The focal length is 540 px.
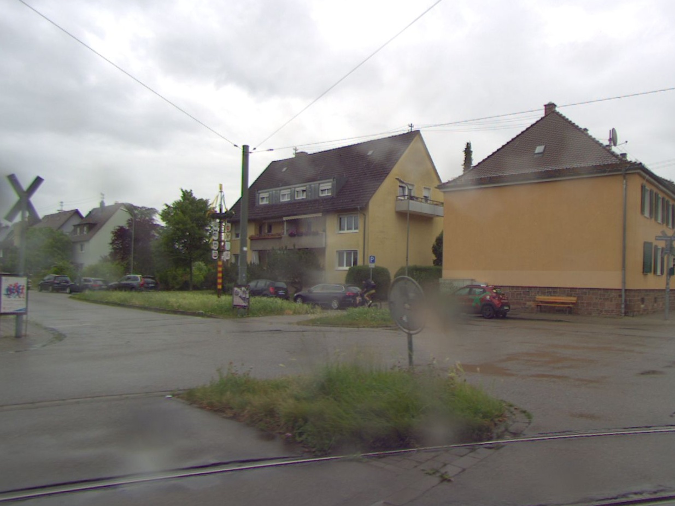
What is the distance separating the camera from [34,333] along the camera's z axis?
559 inches

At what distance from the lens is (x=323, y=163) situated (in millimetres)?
49162

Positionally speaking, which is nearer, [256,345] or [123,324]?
[256,345]

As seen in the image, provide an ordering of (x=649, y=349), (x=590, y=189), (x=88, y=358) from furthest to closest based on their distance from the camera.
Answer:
1. (x=590, y=189)
2. (x=649, y=349)
3. (x=88, y=358)

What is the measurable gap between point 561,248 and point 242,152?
1630cm

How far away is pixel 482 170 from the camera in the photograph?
30.3 meters

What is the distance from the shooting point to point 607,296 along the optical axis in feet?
83.4

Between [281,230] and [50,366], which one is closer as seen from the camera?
[50,366]

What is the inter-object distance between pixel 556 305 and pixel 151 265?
38.3m

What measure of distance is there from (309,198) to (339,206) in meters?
3.54

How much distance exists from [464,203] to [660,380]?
23519 mm

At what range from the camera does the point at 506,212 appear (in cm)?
2883

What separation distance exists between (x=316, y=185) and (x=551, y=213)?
22.2m

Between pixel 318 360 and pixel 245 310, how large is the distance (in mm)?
15757

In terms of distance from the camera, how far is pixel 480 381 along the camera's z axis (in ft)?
95.6

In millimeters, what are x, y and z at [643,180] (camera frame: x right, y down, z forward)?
(15374, -3513, 26697)

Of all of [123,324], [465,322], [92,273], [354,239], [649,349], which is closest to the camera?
[649,349]

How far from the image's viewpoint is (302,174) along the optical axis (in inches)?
1958

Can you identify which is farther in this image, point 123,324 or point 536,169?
point 536,169

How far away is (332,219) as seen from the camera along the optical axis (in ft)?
141

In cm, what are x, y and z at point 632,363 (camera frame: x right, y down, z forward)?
(513, 184, 913)

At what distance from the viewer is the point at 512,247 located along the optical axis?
2852 centimetres

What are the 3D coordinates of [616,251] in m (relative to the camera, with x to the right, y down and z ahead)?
(13.27, -0.09, 25.16)
